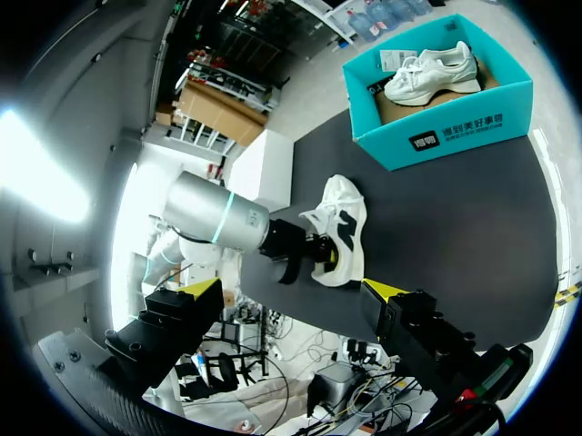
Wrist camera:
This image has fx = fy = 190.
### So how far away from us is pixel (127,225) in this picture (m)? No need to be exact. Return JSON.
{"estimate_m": 3.3}

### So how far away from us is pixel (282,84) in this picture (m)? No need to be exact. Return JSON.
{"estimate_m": 3.1}

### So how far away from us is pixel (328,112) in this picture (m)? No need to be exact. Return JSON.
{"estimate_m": 1.9}

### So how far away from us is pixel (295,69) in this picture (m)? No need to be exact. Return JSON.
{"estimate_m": 2.9}

